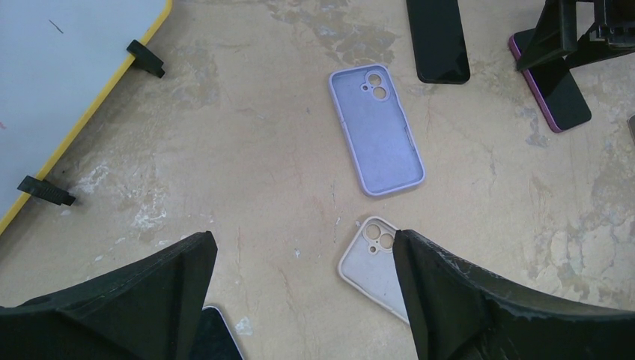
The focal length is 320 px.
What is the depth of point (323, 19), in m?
0.393
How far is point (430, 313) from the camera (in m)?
0.113
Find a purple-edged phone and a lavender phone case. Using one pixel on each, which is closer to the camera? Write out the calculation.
Purple-edged phone: at (552, 84), depth ≈ 42.7 cm
Lavender phone case: at (377, 134), depth ≈ 36.9 cm
Compare the depths: 36.9 < 42.7
Closer to the camera: lavender phone case
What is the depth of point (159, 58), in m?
0.343
